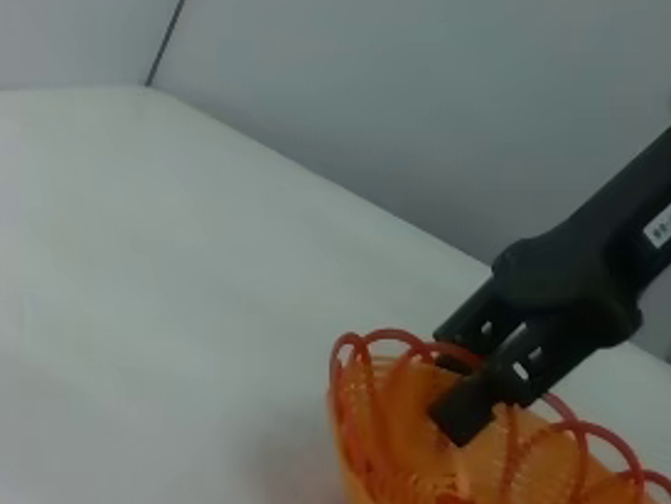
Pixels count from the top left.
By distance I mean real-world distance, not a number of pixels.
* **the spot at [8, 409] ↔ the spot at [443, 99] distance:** 48.3 centimeters
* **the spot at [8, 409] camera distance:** 46.3 centimeters
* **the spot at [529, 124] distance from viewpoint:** 88.9 centimeters
